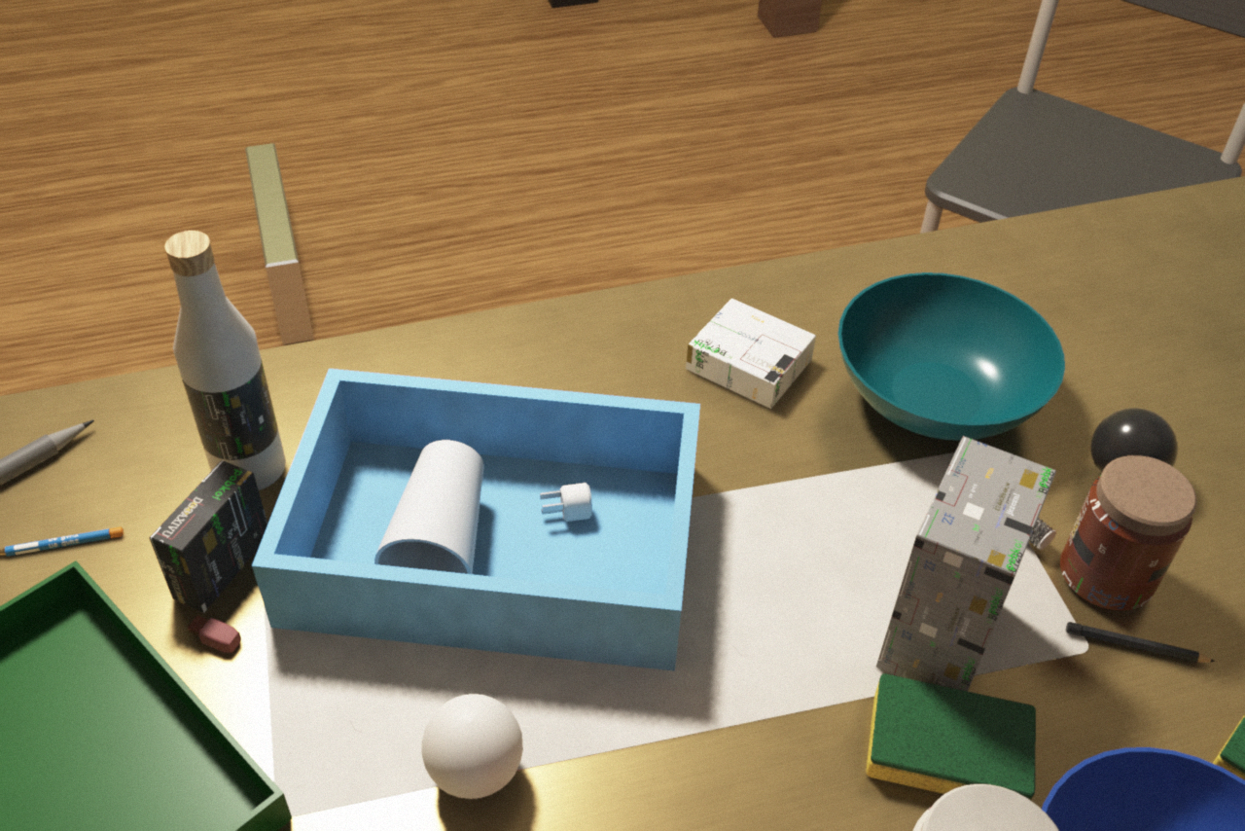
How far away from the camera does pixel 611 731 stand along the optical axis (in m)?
0.88

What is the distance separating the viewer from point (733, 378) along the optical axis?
1110 mm

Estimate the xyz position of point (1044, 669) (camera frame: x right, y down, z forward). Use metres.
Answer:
(0.309, 0.187, 0.928)

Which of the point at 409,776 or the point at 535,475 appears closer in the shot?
the point at 409,776

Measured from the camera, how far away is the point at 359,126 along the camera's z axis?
3041 millimetres

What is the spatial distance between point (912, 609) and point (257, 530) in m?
0.49

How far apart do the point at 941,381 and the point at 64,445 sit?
0.75 metres

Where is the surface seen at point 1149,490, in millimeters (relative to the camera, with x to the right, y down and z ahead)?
(380, 54, 912)

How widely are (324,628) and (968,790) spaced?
47.0 cm

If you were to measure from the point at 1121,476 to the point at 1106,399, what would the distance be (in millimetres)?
225

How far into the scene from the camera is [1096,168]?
2194mm

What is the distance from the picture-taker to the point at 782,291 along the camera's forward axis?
4.000ft

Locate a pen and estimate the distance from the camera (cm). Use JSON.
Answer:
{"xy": [61, 541], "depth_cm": 97.7}

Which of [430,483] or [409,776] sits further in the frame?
[430,483]

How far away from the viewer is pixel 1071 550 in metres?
0.96

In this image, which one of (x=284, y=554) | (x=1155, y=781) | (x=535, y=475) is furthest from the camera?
(x=535, y=475)

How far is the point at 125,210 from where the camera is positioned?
9.141 ft

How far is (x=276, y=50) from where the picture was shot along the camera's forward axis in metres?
3.27

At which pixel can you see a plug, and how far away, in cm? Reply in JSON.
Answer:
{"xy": [215, 633], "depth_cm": 91.4}
